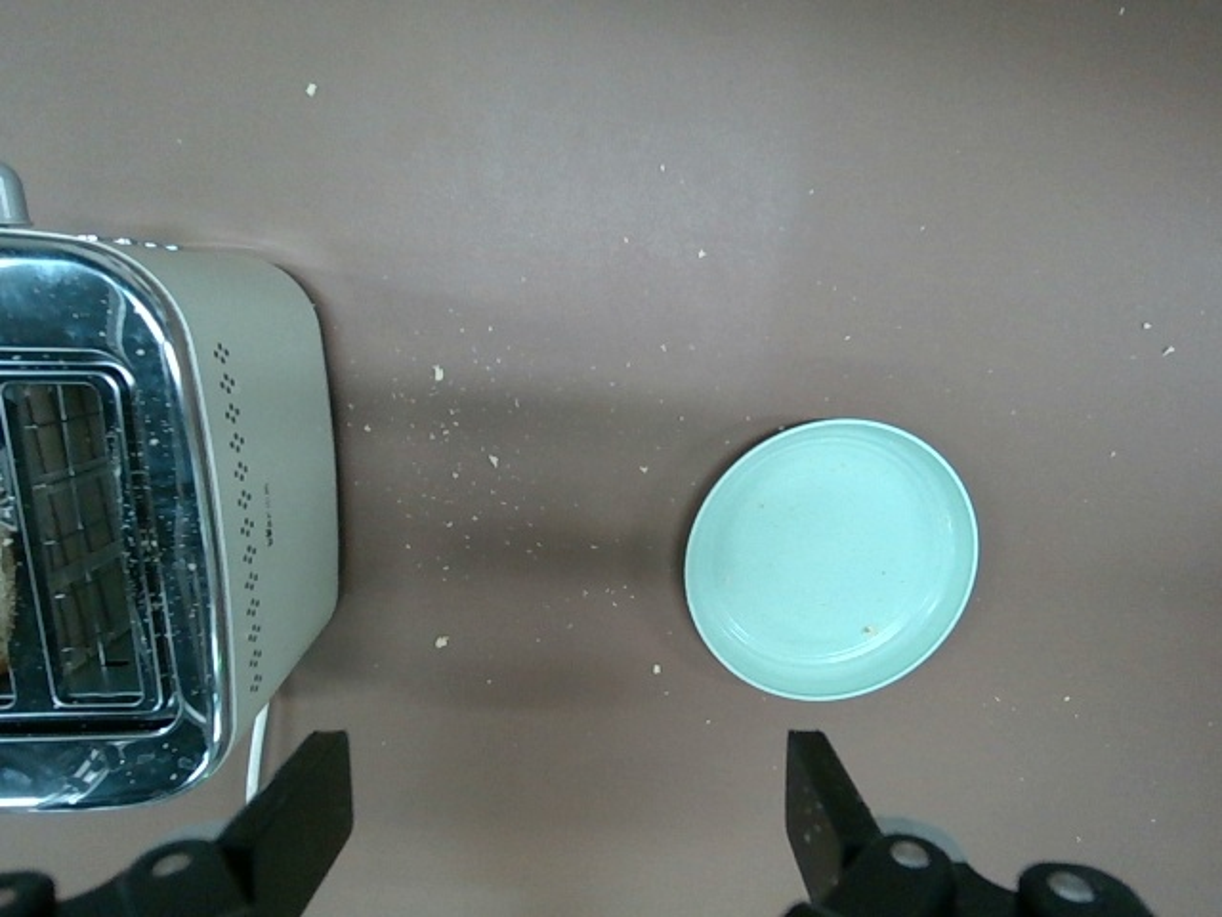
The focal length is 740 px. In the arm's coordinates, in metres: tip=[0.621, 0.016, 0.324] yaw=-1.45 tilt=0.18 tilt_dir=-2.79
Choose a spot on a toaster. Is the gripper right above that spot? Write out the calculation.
Toaster: at (163, 507)
Spot straight below the gripper: (579, 433)
Error right in the image: about -0.165 m
Error up in the image: about 0.016 m, ignoring height (the point only appears below the landing spot because of the viewpoint)
Image right, in the arm's axes = (cos(yaw), sin(yaw)) = (cos(-1.45), sin(-1.45)) = (0.121, -0.993)
Image up, in the arm's axes = (-sin(yaw), cos(yaw)) = (0.993, 0.121)
Move = error right * image right + error up * image up = -0.165 * (0.121, -0.993) + 0.016 * (0.993, 0.121) = (-0.004, 0.166) m
Goal = tip + move = (0.621, 0.016) + (-0.004, 0.166) = (0.617, 0.182) m
Length of the move = sqrt((-0.004)^2 + 0.166^2) = 0.166 m
Lined up (within 0.02 m)? 0.166 >= 0.02, so no
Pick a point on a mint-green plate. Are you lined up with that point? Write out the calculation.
Mint-green plate: at (833, 556)
Spot straight below the gripper: (579, 433)
Error right in the image: about 0.171 m
Error up in the image: about -0.092 m
Image right, in the arm's axes = (cos(yaw), sin(yaw)) = (cos(-1.45), sin(-1.45)) = (0.121, -0.993)
Image up, in the arm's axes = (-sin(yaw), cos(yaw)) = (0.993, 0.121)
Move = error right * image right + error up * image up = 0.171 * (0.121, -0.993) + (-0.092) * (0.993, 0.121) = (-0.071, -0.181) m
Goal = tip + move = (0.621, 0.016) + (-0.071, -0.181) = (0.550, -0.165) m
Length of the move = sqrt((-0.071)^2 + (-0.181)^2) = 0.194 m
Lined up (within 0.02 m)? 0.194 >= 0.02, so no
